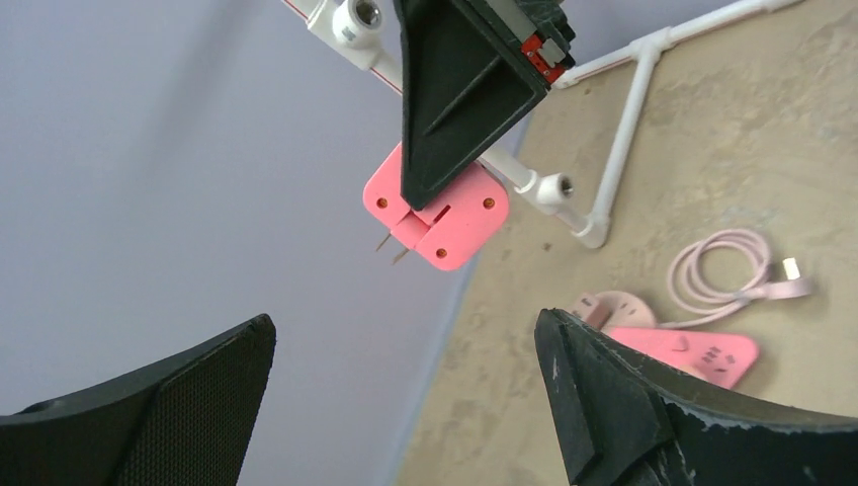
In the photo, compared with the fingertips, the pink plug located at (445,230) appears higher.
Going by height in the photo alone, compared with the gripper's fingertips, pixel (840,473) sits lower.
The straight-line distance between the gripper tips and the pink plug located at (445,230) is 7.9 cm.
